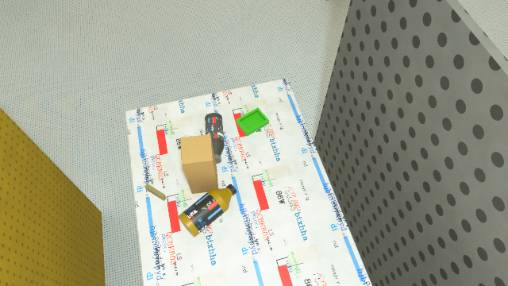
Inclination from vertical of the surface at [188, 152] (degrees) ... 90
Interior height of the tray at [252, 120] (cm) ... 1.1
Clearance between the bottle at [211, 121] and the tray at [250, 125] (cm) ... 4.2
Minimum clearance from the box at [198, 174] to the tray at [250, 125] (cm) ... 13.6
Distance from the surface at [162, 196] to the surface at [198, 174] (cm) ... 13.9
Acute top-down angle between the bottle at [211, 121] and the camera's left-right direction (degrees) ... 84
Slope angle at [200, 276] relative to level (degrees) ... 0
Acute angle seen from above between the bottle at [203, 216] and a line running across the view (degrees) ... 42
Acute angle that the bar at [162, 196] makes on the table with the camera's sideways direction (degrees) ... 32
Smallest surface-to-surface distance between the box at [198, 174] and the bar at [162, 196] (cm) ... 7.0
